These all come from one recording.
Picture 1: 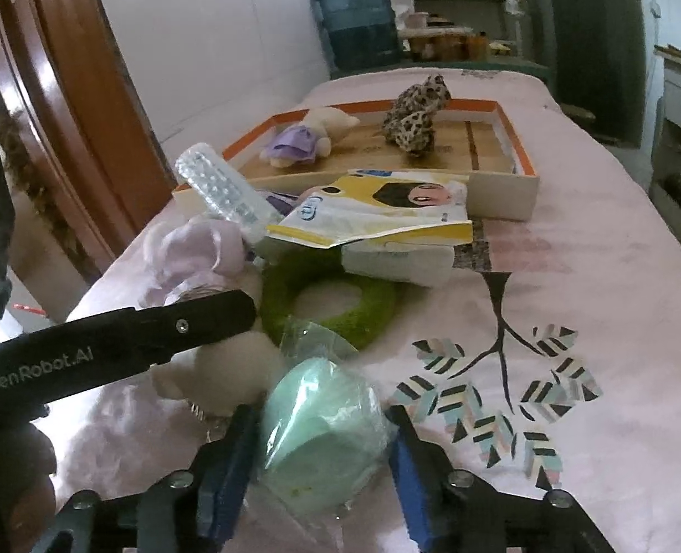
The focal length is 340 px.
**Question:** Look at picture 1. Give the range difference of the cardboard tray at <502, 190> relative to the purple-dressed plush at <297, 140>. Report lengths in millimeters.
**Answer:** About -104 mm.

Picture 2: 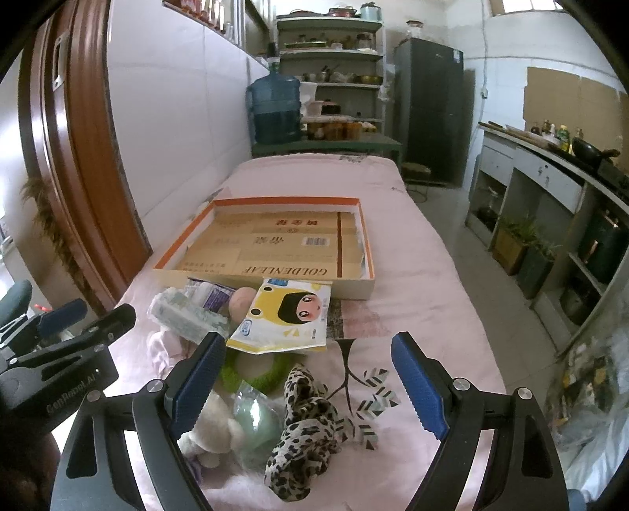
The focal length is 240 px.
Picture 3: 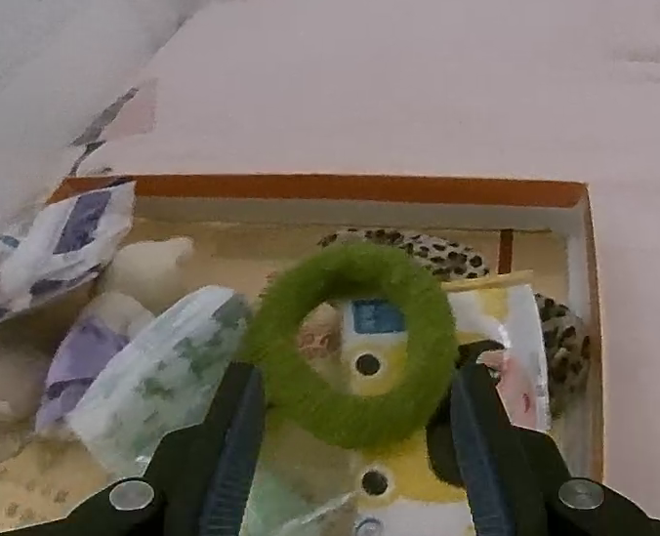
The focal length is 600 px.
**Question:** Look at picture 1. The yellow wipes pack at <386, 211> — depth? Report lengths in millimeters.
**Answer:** About 137 mm.

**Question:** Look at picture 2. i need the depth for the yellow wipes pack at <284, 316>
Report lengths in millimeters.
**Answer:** About 209 mm.

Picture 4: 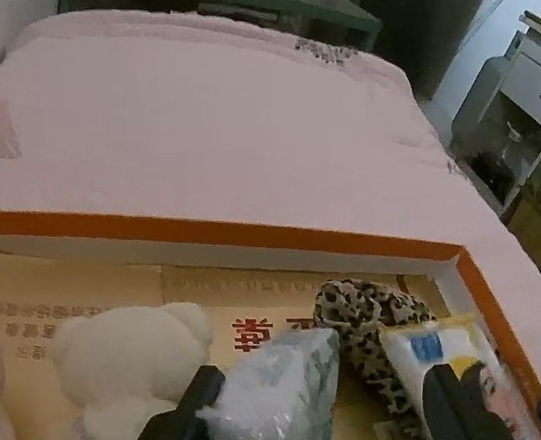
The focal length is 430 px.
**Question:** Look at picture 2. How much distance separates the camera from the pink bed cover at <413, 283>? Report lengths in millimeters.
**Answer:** About 309 mm.

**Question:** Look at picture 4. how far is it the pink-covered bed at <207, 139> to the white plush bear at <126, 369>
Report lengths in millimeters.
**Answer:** About 237 mm.

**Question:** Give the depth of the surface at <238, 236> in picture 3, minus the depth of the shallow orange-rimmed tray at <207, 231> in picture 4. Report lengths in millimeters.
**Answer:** 107 mm.

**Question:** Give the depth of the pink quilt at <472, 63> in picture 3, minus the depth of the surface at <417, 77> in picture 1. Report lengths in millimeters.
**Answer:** -238 mm.

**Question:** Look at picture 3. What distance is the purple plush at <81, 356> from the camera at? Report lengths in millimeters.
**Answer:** About 223 mm.

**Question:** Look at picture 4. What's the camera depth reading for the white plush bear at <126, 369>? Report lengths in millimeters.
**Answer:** About 132 mm.

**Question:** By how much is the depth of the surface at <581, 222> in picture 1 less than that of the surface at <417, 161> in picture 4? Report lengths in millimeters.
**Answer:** 214 mm.

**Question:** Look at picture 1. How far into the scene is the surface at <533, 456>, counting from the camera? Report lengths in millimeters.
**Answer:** About 101 mm.

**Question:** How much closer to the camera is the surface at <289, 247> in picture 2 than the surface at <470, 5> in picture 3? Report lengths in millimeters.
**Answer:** 113 mm.

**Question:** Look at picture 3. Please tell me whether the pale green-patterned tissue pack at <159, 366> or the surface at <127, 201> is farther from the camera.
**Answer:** The surface at <127, 201>.

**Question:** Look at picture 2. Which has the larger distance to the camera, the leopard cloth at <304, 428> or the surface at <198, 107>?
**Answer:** The surface at <198, 107>.

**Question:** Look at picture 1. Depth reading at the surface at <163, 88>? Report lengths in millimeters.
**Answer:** About 363 mm.

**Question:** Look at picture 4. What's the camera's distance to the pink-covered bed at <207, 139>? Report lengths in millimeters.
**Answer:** About 339 mm.

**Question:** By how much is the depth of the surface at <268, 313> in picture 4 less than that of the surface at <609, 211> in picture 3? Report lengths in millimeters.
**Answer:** 72 mm.

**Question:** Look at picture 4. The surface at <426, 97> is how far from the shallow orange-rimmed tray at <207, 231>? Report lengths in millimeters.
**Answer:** About 2496 mm.

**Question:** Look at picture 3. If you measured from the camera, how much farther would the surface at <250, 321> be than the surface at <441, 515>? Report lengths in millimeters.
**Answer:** About 35 mm.

